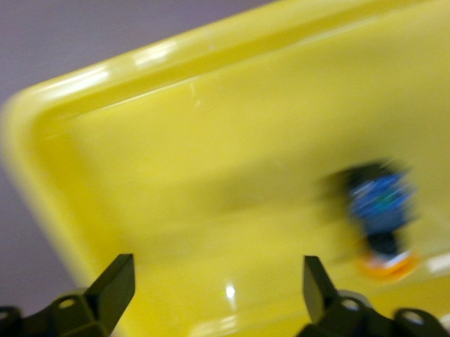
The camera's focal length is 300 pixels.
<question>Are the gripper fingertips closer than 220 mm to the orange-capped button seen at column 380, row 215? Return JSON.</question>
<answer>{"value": true}</answer>
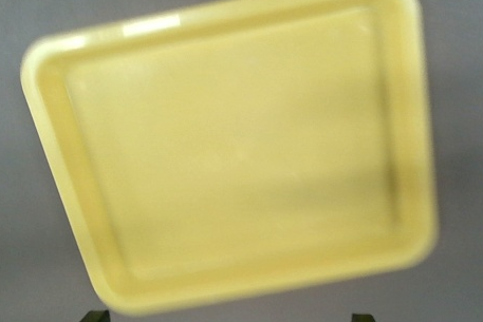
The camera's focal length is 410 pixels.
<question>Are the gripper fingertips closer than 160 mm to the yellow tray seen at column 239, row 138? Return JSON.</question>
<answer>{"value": false}</answer>
